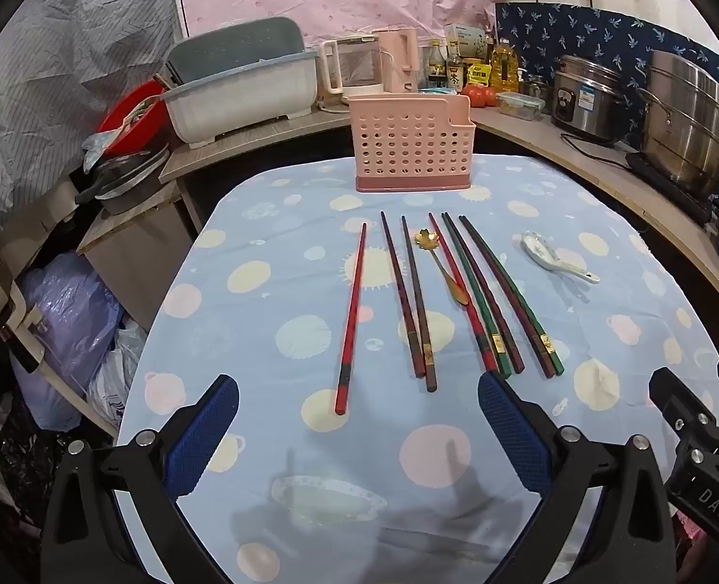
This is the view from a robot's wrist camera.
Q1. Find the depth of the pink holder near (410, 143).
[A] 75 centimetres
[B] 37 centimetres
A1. [B] 37 centimetres

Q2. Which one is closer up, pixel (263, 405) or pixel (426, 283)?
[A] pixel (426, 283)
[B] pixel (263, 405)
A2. [B] pixel (263, 405)

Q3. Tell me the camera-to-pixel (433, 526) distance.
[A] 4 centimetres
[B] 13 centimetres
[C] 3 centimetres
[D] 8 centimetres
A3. [B] 13 centimetres

